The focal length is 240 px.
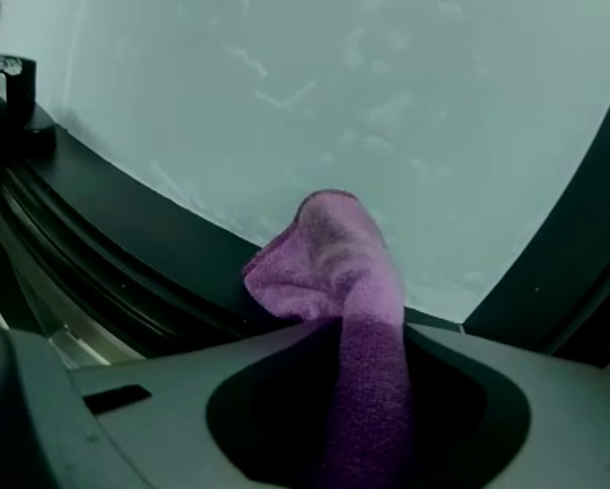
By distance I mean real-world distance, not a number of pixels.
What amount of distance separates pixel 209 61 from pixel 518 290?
0.23m

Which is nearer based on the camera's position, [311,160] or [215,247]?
[311,160]

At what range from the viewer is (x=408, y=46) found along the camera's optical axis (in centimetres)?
8.3

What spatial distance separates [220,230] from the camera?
16.4 centimetres

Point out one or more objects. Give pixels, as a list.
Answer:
- cloth [336, 277]

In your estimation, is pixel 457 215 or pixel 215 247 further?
pixel 215 247

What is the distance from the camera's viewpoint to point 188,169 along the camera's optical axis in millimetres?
152

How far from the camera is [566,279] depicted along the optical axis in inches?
2.99

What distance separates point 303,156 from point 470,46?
4.14 inches

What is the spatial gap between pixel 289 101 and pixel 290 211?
61mm

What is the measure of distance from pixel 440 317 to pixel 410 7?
194mm

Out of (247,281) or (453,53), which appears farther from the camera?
(247,281)

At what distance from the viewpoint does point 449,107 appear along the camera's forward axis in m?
0.09

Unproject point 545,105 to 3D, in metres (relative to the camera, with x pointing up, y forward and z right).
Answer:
(0.072, 0.071, 0.124)

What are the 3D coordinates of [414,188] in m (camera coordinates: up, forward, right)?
(0.029, 0.115, 0.057)

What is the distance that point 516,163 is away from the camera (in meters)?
0.09

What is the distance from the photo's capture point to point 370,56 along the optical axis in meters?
0.09

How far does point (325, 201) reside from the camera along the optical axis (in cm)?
12.5
